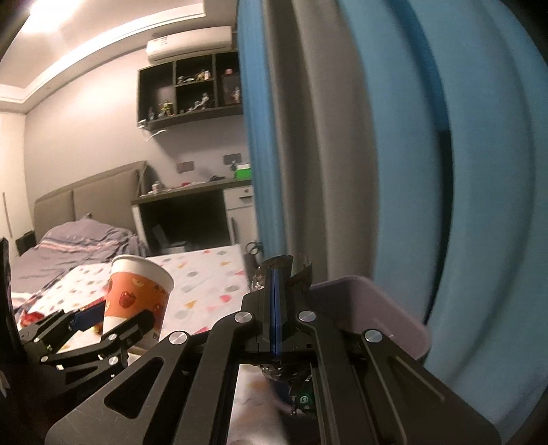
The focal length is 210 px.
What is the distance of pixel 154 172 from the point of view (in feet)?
5.967

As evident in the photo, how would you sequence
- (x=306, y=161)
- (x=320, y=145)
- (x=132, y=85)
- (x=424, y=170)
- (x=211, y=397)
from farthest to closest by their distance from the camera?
(x=132, y=85) > (x=306, y=161) > (x=320, y=145) > (x=424, y=170) > (x=211, y=397)

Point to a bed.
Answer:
[69,246]

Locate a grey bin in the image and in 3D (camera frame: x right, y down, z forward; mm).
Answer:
(377,301), at (193, 143, 339)

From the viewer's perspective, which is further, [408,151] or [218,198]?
[218,198]

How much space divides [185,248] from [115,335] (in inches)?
66.68

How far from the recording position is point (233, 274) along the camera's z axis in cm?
54.4

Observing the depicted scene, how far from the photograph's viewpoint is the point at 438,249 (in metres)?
0.213

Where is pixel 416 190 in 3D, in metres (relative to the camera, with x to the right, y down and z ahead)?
(0.188, -0.045, 0.230)

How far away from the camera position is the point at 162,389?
42mm

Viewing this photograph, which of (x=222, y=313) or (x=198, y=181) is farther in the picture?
(x=198, y=181)

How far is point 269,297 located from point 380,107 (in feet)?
1.008

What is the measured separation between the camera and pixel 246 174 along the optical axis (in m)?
1.782

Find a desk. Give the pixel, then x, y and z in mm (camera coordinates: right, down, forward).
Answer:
(192, 192), at (-569, -227, 1418)

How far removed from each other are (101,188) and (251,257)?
1.609 m

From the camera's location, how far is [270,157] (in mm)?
599

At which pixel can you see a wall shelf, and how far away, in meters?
[188, 92], 1.538 meters

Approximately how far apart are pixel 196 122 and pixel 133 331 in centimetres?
208.3

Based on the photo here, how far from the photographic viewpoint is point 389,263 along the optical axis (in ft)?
1.038

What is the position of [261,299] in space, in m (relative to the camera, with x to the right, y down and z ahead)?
(-0.005, 0.035, 0.096)

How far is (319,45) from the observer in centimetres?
29.0
